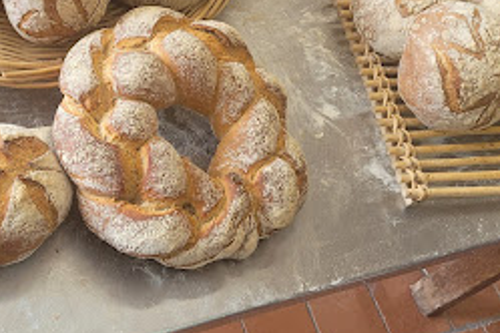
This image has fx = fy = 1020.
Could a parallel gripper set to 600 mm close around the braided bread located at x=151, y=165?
Yes.
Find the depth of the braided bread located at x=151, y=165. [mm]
Roughly 1051 mm.
